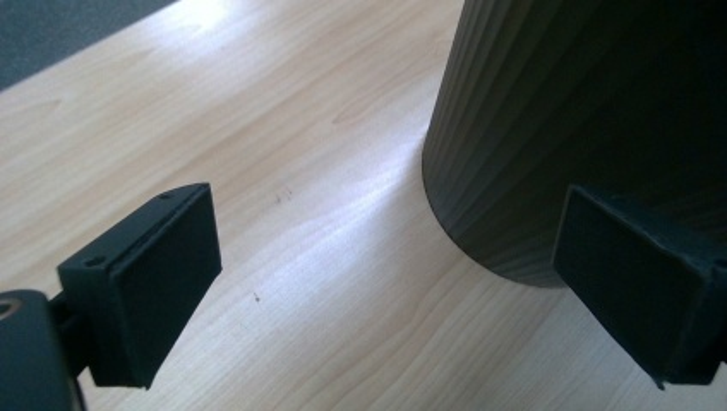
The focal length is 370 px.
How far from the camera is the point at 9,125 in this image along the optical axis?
31.9 centimetres

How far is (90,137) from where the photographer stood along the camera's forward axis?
31.8cm

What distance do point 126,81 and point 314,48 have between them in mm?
177

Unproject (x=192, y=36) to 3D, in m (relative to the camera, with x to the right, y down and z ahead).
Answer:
(-0.166, -0.165, 0.361)

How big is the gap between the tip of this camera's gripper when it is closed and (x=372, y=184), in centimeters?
20.4

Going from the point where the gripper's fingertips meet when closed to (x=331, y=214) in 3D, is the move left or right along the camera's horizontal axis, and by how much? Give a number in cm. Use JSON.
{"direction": "left", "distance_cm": 3.6}

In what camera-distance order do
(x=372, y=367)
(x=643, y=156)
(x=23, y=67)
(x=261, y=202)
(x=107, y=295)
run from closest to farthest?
(x=107, y=295), (x=643, y=156), (x=372, y=367), (x=261, y=202), (x=23, y=67)

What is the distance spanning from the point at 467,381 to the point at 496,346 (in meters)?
0.033

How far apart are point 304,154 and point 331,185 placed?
0.123 feet

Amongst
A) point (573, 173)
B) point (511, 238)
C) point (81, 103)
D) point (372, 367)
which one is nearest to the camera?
point (573, 173)

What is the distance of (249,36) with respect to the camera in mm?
364

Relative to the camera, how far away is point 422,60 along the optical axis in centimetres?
36.3

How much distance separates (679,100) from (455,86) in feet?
0.393

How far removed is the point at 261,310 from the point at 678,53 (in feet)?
0.873

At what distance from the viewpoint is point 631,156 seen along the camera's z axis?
0.446 ft

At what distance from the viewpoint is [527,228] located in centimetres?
21.2

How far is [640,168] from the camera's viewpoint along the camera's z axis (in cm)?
13.7

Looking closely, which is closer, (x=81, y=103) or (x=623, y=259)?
(x=623, y=259)

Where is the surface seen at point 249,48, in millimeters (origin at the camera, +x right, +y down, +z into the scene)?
(-110, -152, 358)

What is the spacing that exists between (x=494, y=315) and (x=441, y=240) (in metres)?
0.069

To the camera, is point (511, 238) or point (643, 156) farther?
point (511, 238)

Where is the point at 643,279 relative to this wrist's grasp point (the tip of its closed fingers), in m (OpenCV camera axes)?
(0.045, 0.013, -0.040)

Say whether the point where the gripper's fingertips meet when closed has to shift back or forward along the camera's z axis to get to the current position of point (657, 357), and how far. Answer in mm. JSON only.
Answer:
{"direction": "back", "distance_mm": 43}

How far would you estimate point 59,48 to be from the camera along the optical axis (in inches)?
43.41

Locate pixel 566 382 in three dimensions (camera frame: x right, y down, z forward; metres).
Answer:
(0.147, 0.128, 0.267)

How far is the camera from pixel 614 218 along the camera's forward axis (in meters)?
0.078

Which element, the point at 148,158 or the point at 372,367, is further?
the point at 148,158
